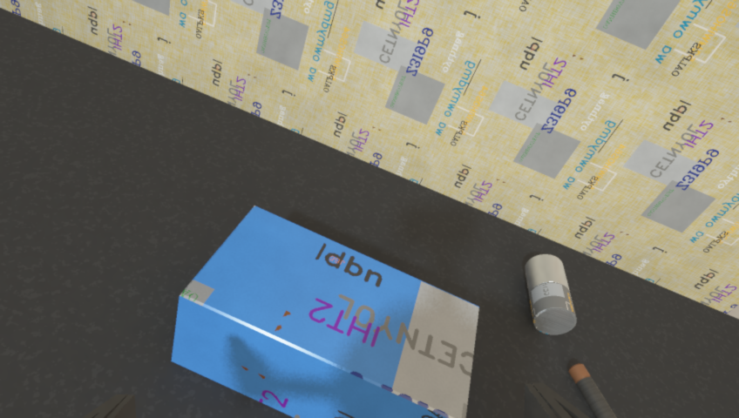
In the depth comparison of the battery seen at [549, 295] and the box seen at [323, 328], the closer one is the box.
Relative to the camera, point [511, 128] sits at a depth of 71.3cm.
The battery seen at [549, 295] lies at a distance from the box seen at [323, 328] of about 17.1cm.
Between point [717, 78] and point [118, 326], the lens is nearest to point [118, 326].
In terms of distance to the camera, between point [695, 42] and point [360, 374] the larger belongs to point [695, 42].
